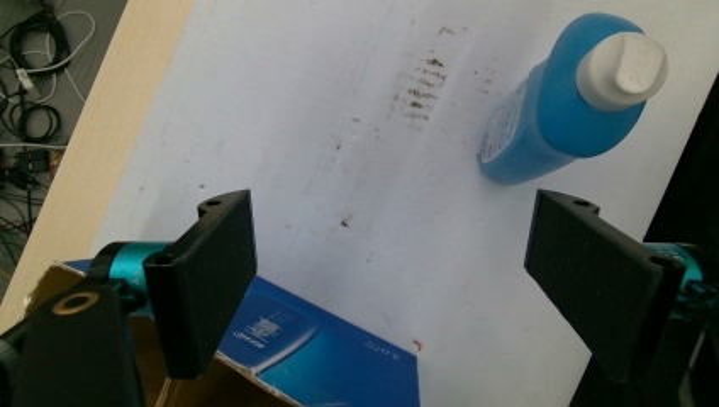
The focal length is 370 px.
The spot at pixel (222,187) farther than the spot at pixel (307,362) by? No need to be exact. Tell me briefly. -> The spot at pixel (222,187) is farther by 14 cm.
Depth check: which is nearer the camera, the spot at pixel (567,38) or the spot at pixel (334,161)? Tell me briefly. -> The spot at pixel (567,38) is the nearer one.
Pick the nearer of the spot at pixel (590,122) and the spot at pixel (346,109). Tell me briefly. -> Should be the spot at pixel (590,122).
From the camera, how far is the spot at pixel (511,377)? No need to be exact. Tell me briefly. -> Close to 34 cm.
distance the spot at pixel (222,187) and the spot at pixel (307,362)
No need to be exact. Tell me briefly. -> Somewhere around 21 cm.
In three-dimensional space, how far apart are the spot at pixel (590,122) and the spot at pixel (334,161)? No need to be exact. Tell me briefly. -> About 23 cm.
